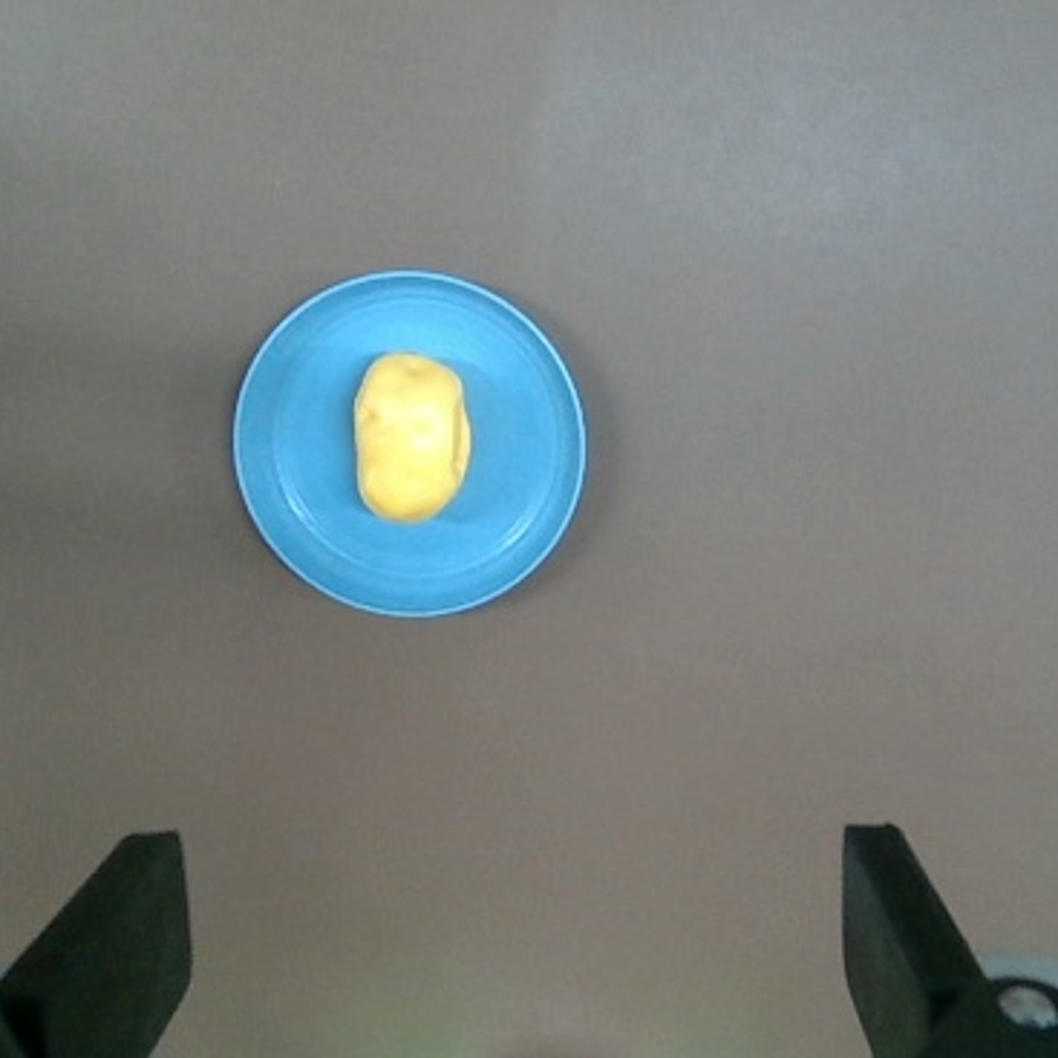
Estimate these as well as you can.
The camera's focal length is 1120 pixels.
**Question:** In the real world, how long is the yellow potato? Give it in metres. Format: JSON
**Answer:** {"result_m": 0.090}

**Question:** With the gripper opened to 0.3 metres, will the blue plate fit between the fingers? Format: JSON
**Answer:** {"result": true}

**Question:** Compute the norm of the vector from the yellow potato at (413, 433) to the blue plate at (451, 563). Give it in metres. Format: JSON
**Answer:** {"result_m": 0.098}

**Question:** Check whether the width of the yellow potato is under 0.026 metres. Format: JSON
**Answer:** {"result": false}

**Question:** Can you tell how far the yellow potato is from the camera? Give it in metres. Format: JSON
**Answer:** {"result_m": 0.599}

